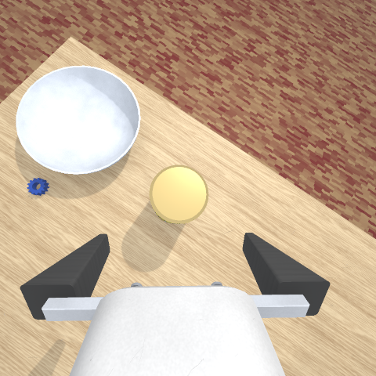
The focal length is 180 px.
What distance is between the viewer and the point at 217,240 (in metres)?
0.331

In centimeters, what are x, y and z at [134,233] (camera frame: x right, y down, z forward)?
(-9.3, 7.9, 31.1)

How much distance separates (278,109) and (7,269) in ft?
5.858

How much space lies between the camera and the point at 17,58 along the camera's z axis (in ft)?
4.256

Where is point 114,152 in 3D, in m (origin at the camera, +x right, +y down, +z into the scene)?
(-0.131, -0.063, 0.320)

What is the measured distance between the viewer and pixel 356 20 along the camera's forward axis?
6.086 feet

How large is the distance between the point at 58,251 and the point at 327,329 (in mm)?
473

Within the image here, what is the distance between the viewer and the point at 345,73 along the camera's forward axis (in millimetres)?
1711

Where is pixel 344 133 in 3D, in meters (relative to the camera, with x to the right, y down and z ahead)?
(1.272, -0.444, 1.588)

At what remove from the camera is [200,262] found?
0.320 metres

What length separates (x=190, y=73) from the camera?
148.5 centimetres

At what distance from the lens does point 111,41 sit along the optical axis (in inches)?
56.54

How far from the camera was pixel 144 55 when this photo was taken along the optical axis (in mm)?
1454

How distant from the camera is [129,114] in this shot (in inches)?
12.90

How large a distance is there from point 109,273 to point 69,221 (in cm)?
11.0

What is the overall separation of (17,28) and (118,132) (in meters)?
1.906
